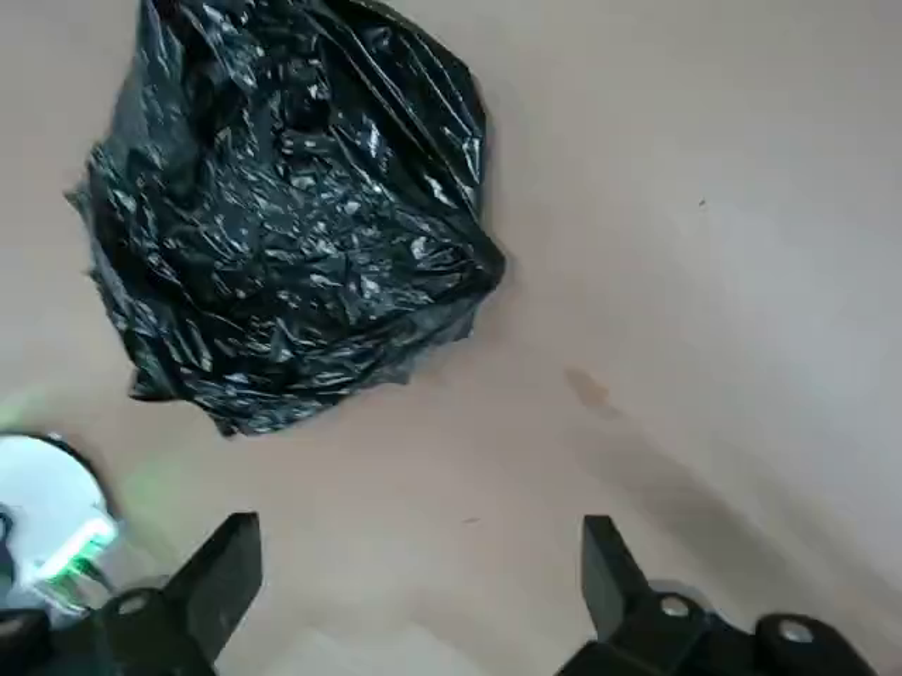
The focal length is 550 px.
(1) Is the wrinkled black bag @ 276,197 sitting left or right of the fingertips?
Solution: left
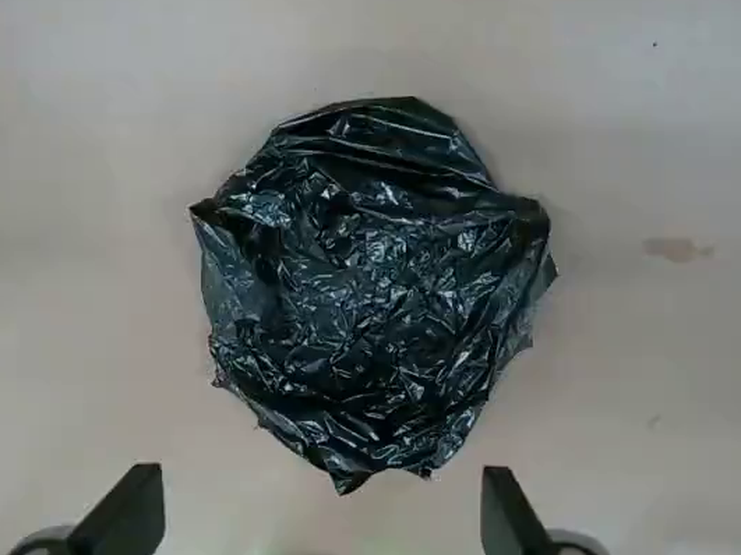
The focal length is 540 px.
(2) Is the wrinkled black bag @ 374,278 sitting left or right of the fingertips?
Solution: right
